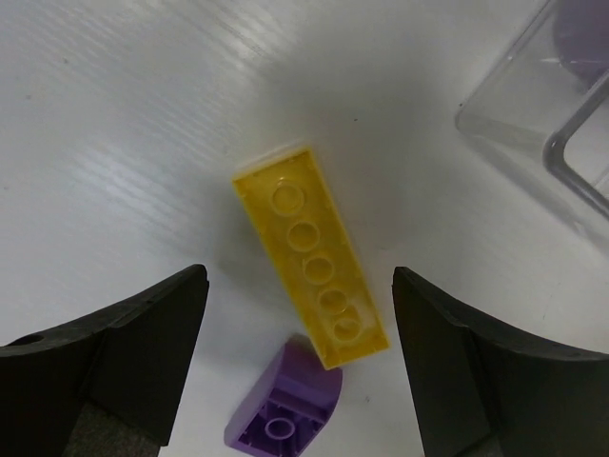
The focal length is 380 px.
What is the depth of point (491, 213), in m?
0.15
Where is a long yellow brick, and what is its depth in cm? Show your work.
Position in the image: (313, 255)
Edges: (279, 274), (350, 244)
Apparent span = sqrt((350 - 279)**2 + (274 - 244)**2) = 77 px
Actual span ~ 3.1 cm
Depth = focal length * actual span / apparent span = 380 * 3.1 / 77 = 15.3 cm
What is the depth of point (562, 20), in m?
0.13
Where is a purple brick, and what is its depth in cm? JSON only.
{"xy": [286, 414], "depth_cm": 16.5}
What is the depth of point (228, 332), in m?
0.17
